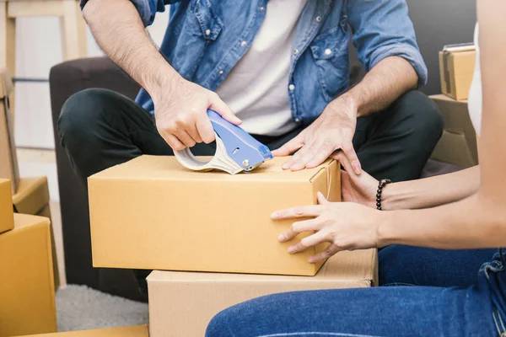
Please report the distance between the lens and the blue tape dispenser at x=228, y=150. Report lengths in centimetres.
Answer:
Roughly 173.6 centimetres from the viewpoint.
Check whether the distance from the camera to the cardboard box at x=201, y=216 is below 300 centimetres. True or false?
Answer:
true
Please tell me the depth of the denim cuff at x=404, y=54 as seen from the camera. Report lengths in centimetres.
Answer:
I'd say 213.9 centimetres.
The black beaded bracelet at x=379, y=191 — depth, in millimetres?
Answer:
I'd say 1879 millimetres.
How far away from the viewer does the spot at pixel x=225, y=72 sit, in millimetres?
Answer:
2206 millimetres from the camera.
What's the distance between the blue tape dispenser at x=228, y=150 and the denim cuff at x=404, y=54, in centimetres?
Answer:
Around 57.2 centimetres, point to point.
